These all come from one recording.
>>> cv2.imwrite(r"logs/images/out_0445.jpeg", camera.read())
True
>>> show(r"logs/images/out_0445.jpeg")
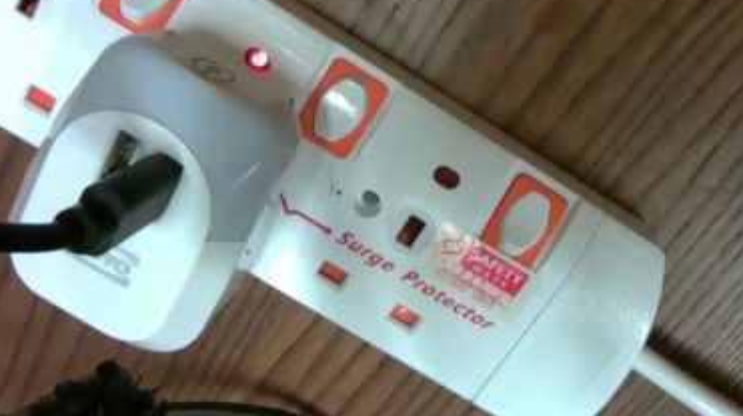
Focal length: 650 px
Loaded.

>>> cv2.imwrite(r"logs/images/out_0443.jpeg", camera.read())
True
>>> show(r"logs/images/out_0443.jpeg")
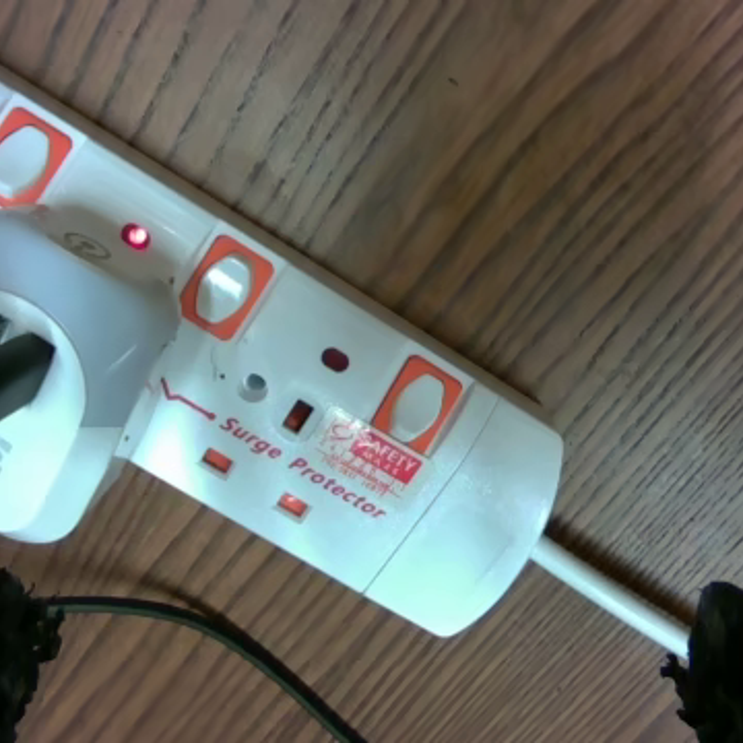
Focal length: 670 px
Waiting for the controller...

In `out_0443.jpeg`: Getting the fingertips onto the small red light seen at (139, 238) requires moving 5.4 cm left, 3.4 cm up and 8.1 cm forward.
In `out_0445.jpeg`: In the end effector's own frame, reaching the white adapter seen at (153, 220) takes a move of 6.3 cm left, 0.8 cm up and 4.1 cm forward.
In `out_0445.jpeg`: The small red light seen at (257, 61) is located 10.1 cm from the end effector's fingertips.
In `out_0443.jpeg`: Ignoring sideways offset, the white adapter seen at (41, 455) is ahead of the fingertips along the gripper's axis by 4.2 cm.
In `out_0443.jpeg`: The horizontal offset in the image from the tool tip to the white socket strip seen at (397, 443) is 0.6 cm right.
